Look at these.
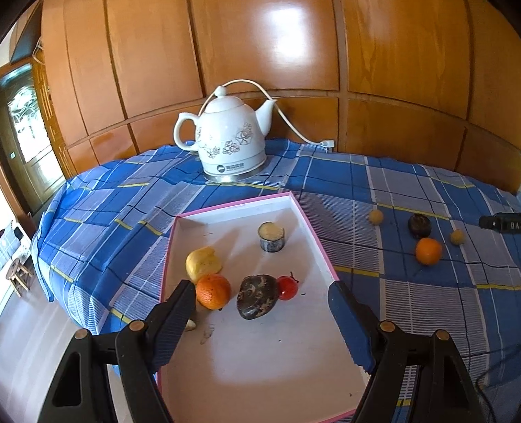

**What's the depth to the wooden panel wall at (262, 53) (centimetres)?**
~42.7 centimeters.

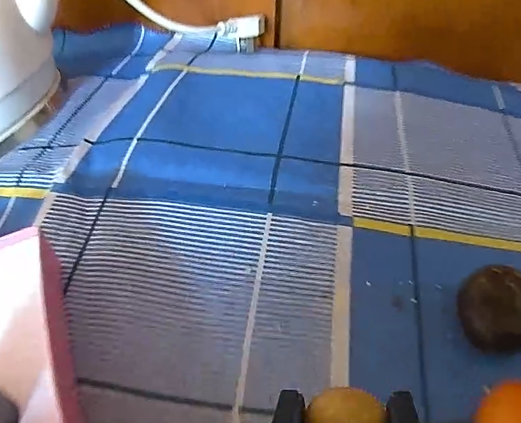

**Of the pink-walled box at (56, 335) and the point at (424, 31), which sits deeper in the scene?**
The point at (424, 31).

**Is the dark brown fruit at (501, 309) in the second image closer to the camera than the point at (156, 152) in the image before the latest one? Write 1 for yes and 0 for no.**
1

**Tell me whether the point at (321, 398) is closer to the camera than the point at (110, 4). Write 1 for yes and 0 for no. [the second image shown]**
1

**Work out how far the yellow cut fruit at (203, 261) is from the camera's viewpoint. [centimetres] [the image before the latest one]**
~23.8 centimeters.

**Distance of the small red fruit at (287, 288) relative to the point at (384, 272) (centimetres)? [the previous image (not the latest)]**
~13.2 centimeters.

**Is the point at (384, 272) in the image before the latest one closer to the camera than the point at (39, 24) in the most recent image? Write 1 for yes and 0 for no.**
1

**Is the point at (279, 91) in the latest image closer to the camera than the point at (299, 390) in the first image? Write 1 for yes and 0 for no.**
0

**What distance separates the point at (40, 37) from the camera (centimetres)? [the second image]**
~28.0 centimeters.

